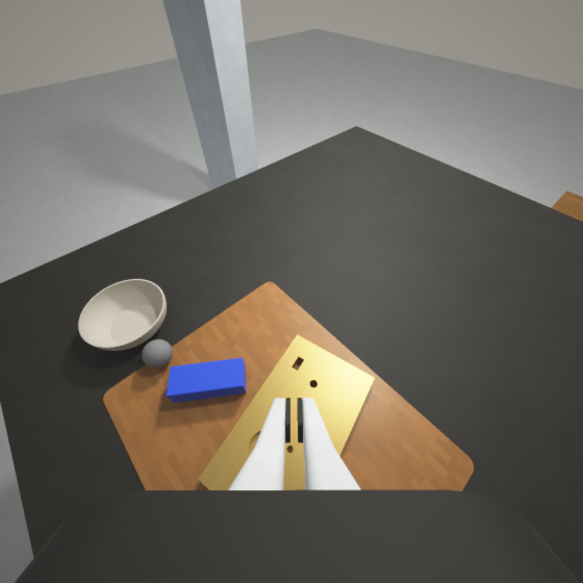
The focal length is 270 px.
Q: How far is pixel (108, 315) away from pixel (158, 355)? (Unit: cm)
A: Roughly 14 cm.
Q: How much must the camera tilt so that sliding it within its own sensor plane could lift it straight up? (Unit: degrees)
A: Roughly 53 deg.
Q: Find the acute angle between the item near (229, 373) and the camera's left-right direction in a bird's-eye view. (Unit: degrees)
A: Roughly 8 deg.
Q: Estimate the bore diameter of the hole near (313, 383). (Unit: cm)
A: Roughly 1 cm.
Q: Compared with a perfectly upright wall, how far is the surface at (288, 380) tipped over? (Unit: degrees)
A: Roughly 90 deg.
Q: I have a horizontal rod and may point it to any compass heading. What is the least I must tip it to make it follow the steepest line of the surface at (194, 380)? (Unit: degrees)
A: Roughly 0 deg.
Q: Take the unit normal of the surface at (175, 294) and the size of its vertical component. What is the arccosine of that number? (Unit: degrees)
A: Roughly 0 deg.
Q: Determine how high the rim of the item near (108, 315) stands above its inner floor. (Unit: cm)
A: Roughly 4 cm.
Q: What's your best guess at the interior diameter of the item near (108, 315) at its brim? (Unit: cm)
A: Roughly 12 cm.
